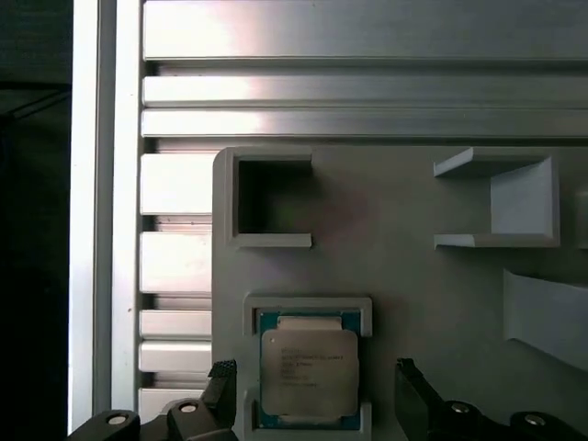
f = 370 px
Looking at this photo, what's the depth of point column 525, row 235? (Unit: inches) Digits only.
5.4
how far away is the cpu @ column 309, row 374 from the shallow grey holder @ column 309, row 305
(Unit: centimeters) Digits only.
3.0
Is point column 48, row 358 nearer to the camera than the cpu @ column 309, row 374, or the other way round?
cpu @ column 309, row 374
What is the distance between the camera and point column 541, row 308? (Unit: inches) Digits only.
5.9
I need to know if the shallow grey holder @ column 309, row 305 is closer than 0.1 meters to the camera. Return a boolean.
false
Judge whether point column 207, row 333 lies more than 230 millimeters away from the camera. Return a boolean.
false
